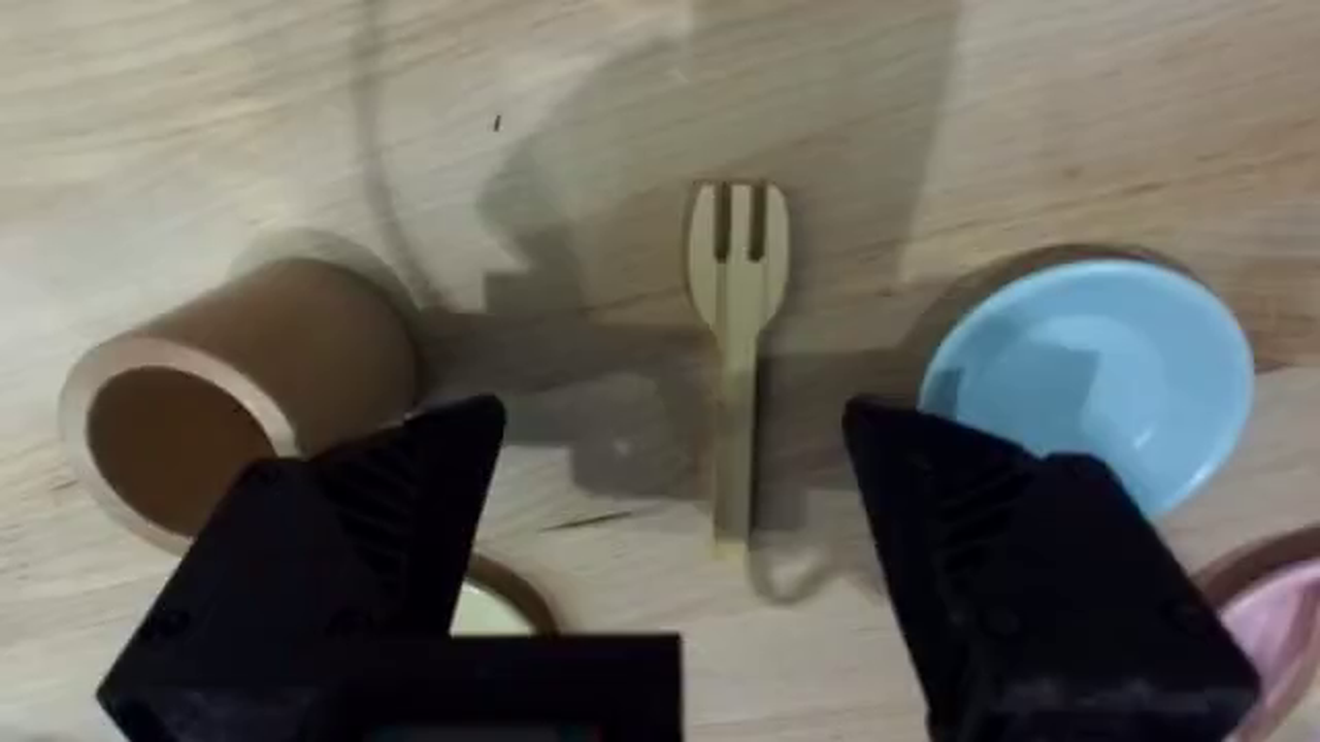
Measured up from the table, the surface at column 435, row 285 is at 0 cm.
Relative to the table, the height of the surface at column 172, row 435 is 4 cm.
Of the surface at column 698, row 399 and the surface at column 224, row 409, the surface at column 698, row 399 is lower.
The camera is 19 cm above the table.
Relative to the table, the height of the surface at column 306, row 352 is 4 cm.
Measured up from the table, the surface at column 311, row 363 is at 4 cm.
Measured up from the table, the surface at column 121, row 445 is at 5 cm.
